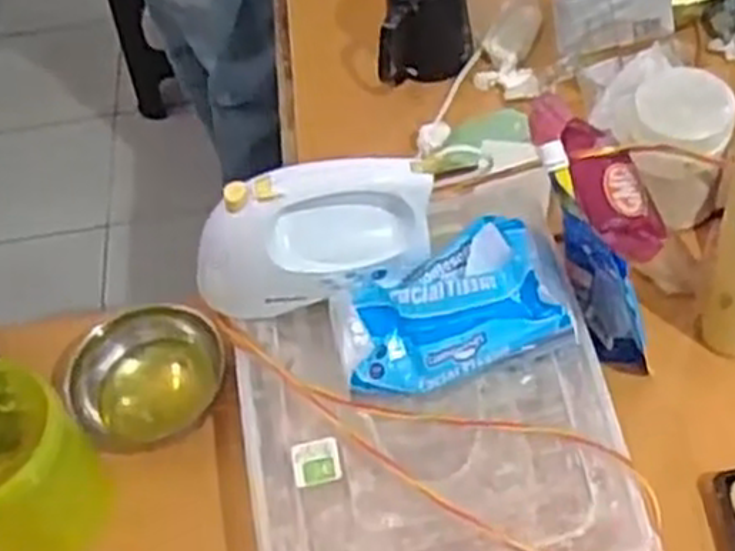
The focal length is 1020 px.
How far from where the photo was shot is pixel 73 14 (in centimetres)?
251.4

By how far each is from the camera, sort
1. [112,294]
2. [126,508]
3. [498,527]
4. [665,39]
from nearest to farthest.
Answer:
[498,527] < [126,508] < [665,39] < [112,294]

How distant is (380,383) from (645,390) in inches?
9.76

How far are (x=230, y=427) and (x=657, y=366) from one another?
0.369m

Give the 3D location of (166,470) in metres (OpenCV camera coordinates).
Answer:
(-0.166, 0.163, 0.866)

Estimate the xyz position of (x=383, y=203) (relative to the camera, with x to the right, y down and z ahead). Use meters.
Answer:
(0.013, -0.057, 0.810)

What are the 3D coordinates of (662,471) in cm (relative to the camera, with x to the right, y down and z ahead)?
(23.9, 15.9, 80.3)

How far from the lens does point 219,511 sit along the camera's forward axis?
848 mm

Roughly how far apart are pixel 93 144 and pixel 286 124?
1138 mm

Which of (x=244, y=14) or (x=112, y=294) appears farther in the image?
(x=112, y=294)

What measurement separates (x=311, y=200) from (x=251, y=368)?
0.153 meters

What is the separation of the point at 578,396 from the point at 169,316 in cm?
34.8

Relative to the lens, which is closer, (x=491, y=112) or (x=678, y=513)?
(x=678, y=513)

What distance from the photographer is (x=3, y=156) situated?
206.9 centimetres

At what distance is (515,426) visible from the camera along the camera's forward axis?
0.796 meters

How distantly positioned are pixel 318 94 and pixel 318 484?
0.475 meters

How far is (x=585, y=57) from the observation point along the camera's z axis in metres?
0.994

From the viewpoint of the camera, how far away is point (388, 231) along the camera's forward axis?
2.673ft

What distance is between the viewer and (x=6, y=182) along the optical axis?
2058mm

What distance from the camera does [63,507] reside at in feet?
2.564

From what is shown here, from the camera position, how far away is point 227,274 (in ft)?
2.665

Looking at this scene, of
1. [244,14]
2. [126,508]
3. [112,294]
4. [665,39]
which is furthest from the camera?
[112,294]

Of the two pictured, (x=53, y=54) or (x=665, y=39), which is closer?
(x=665, y=39)
